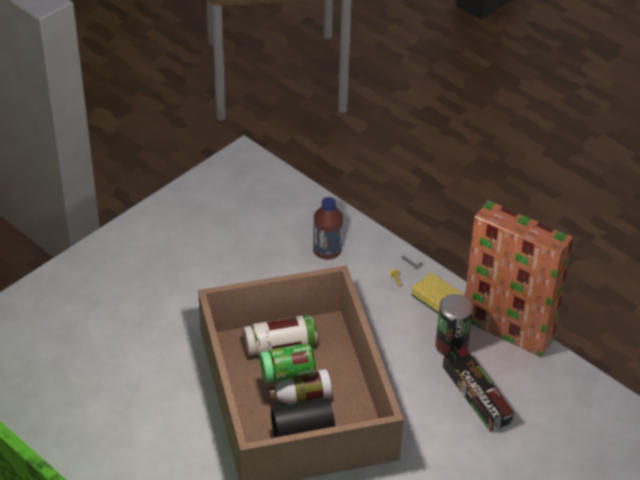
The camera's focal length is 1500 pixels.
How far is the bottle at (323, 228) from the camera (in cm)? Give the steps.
Actual span ≈ 6.0 cm
Edge pixels: (313, 228), (342, 228)
Apparent span = 342 - 313 = 29 px
Distance = focal length * actual span / apparent span = 1500 * 6.0 / 29 = 310.3 cm
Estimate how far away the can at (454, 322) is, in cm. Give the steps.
Actual span ≈ 11.6 cm
Edge pixels: (451, 351), (457, 294)
Apparent span = sqrt((457 - 451)^2 + (351 - 294)^2) = 57 px
Distance = focal length * actual span / apparent span = 1500 * 11.6 / 57 = 305.3 cm
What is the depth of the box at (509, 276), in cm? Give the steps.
Actual span ≈ 18.8 cm
Edge pixels: (468, 269), (563, 287)
Apparent span = sqrt((563 - 468)^2 + (287 - 269)^2) = 97 px
Distance = focal length * actual span / apparent span = 1500 * 18.8 / 97 = 290.7 cm
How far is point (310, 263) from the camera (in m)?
3.143
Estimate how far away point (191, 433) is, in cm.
281.8
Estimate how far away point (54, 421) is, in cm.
283.2
